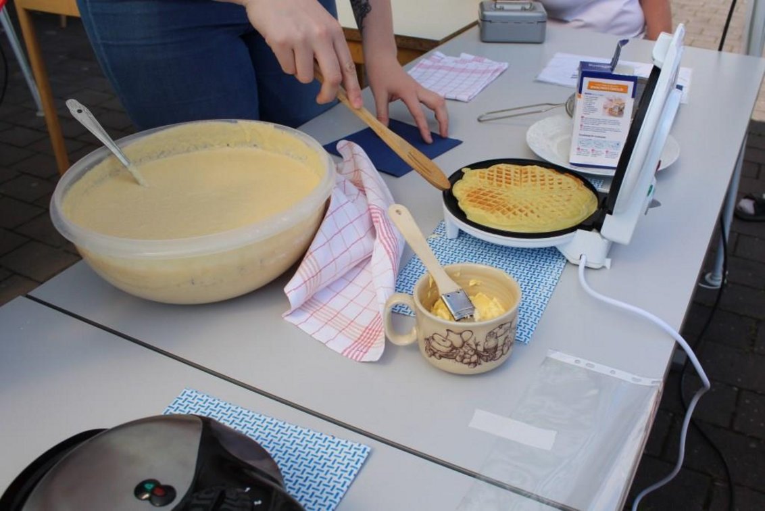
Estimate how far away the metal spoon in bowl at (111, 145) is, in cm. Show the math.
Edge pixels: (66, 100), (145, 182)
True size ≈ 15.3 cm
Size in the image = √((145 − 66)² + (182 − 100)²) = 114 px
Focal length ≈ 630 px
Depth = focal length × true size ÷ size in the image = 630 × 15.3 ÷ 114 = 84.6 cm
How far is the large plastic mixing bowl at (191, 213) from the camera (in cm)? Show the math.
Edge pixels: (50, 211), (325, 211)
True size ≈ 33.0 cm
Size in the image = 325 − 50 = 275 px
Depth = focal length × true size ÷ size in the image = 630 × 33.0 ÷ 275 = 75.6 cm
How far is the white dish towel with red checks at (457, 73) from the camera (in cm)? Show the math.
Edge pixels: (408, 73), (507, 64)
True size ≈ 24.6 cm
Size in the image = √((507 − 408)² + (73 − 64)²) = 99 px
Depth = focal length × true size ÷ size in the image = 630 × 24.6 ÷ 99 = 156.5 cm
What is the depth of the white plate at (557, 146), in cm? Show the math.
Edge pixels: (526, 132), (676, 161)
True size ≈ 28.6 cm
Size in the image = √((676 − 526)² + (161 − 132)²) = 153 px
Depth = focal length × true size ÷ size in the image = 630 × 28.6 ÷ 153 = 117.8 cm
